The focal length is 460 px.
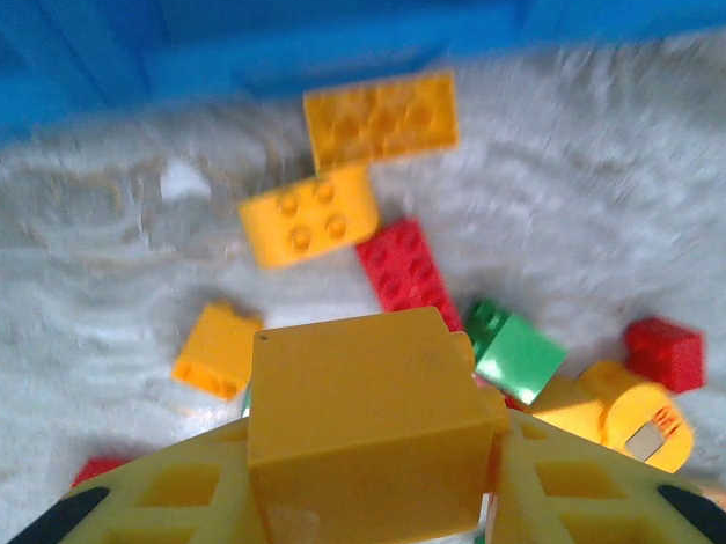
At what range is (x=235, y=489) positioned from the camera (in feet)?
0.212

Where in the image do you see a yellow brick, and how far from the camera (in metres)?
[366,421], 0.071 metres

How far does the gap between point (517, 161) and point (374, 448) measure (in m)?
0.195

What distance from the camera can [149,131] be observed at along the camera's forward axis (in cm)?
19.9

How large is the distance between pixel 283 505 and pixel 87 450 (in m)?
0.212

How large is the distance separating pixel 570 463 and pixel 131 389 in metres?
0.211

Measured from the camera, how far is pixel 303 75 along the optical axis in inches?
6.55

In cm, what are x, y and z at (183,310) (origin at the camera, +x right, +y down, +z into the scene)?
(-8.5, 1.8, 21.7)

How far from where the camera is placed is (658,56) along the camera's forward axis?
8.95 inches

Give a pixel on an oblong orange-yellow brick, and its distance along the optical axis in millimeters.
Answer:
[380, 118], 193 millimeters

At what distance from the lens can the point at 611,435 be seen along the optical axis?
0.231 m

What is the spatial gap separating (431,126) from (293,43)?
71 mm

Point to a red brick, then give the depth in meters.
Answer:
(407, 264), 0.211 meters

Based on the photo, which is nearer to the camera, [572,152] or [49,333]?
[49,333]

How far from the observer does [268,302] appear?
0.222 m

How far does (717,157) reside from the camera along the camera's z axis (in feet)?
0.802

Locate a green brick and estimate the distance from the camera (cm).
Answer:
(513, 354), 21.3 cm

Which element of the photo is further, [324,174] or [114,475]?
[324,174]

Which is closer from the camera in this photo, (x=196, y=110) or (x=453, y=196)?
(x=196, y=110)

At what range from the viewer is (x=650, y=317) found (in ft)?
0.847

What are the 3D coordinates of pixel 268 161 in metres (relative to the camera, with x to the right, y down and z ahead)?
(-0.043, -0.051, 0.209)
